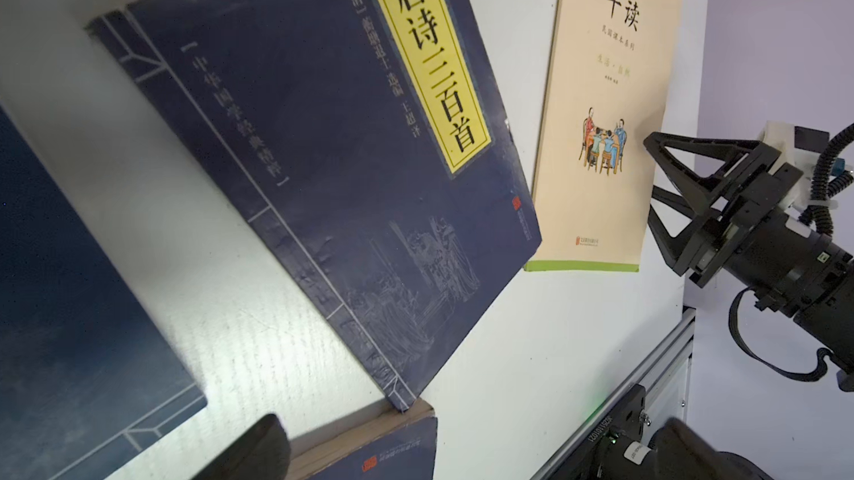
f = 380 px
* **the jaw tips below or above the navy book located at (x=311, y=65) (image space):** Below.
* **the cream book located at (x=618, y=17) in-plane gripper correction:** Right: 5 inches, then up: 3 inches.
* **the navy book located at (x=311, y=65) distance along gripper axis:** 3 inches.
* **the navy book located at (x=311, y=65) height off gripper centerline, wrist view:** Up: 3 inches.
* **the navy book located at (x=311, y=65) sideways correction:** Left: 2 inches.
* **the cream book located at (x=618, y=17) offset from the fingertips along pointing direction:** 11 inches.
